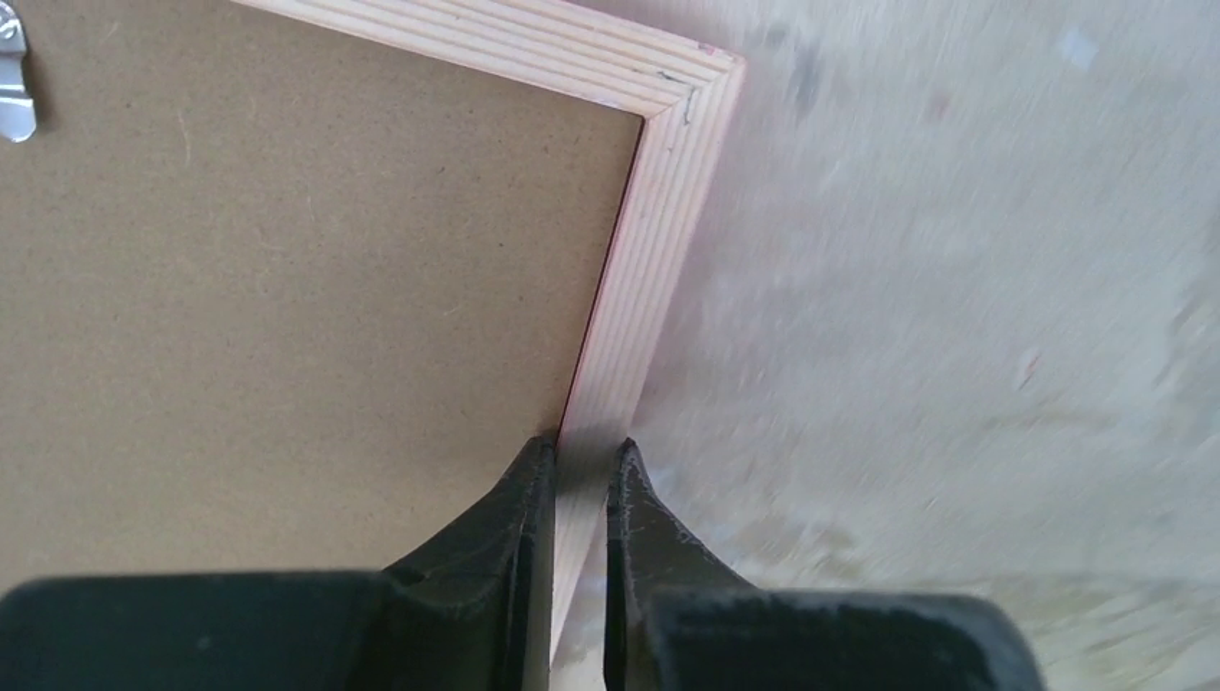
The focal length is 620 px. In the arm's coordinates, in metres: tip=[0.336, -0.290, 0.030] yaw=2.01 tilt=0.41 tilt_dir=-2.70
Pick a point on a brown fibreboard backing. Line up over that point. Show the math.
Brown fibreboard backing: at (307, 215)
Spot straight below the gripper: (588, 426)
Error right in the image: about -0.059 m
Error up in the image: about 0.054 m
Image right, in the arm's axes = (cos(yaw), sin(yaw)) = (cos(2.01), sin(2.01)) = (-0.425, 0.905)
Image up, in the arm's axes = (-sin(yaw), cos(yaw)) = (-0.905, -0.425)
Move = error right * image right + error up * image up = -0.059 * (-0.425, 0.905) + 0.054 * (-0.905, -0.425) = (-0.024, -0.076) m
Target = tip + move = (0.336, -0.290) + (-0.024, -0.076) = (0.312, -0.366) m
Length of the move = sqrt((-0.024)^2 + (-0.076)^2) = 0.080 m
Lined up before moving (within 0.02 m)? 0.080 >= 0.02, so no
